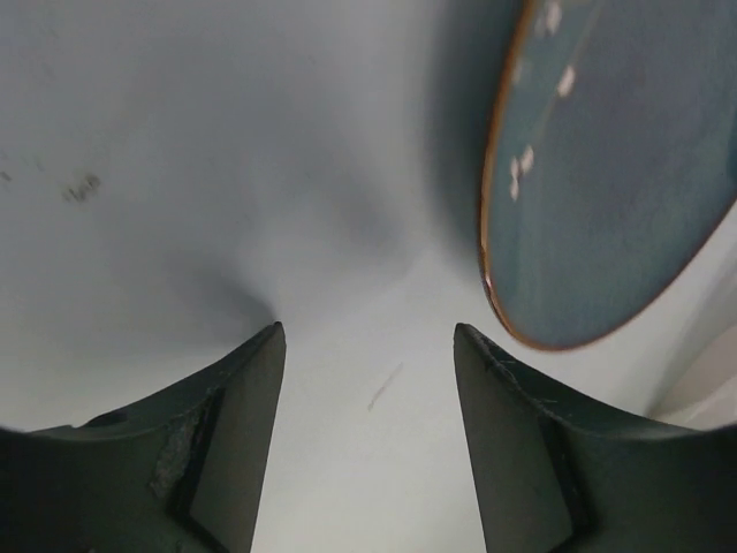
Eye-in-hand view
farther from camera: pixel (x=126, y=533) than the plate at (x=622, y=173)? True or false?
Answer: False.
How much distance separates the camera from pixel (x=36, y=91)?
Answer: 0.095 m.
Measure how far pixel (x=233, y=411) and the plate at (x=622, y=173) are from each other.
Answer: 0.201 m.
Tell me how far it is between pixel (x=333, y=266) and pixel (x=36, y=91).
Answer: 0.092 m.
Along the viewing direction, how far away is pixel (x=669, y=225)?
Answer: 0.252 m.
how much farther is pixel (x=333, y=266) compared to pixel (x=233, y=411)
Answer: 0.062 m.
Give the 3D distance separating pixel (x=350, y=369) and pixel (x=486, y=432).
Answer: 0.084 m.
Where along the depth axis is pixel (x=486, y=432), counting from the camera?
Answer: 0.109 m.
